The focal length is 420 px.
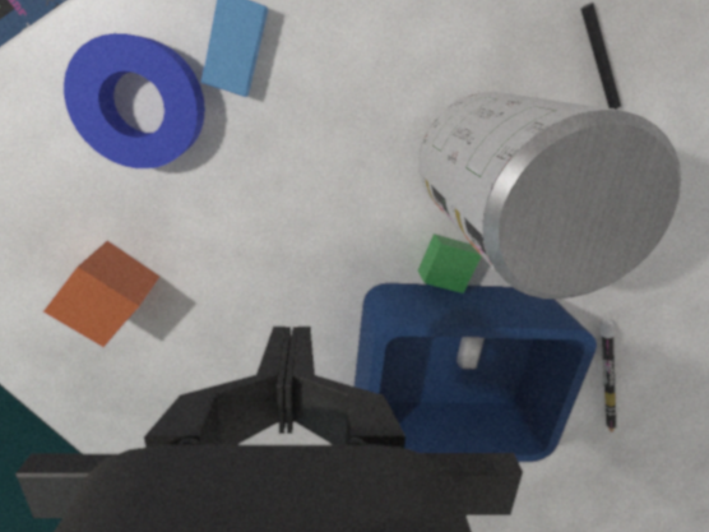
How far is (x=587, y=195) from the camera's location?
15.4 centimetres

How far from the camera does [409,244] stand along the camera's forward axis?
0.277m

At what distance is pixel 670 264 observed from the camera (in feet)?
0.999

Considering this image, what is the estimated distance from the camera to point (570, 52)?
0.236m

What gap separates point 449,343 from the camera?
12.30 inches

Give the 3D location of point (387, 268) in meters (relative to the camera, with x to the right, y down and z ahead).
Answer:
(0.022, 0.002, 0.283)

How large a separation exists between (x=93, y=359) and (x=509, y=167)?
298 mm

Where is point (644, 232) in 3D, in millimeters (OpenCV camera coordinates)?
(109, -13, 163)

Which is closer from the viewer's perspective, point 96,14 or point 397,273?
point 96,14

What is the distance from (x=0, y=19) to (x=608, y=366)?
121.7cm

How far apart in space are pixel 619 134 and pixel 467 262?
5.13 inches

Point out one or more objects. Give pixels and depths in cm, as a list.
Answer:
- can (551, 188): 15.1 cm
- bin (505, 376): 33.2 cm
- block (448, 263): 26.6 cm
- plug (469, 352): 30.4 cm

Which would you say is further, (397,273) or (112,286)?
(397,273)

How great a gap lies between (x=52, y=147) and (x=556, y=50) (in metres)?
0.287

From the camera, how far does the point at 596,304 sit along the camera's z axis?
31.3 cm

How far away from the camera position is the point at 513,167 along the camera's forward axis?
149 mm

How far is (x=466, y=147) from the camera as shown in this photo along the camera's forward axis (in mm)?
186
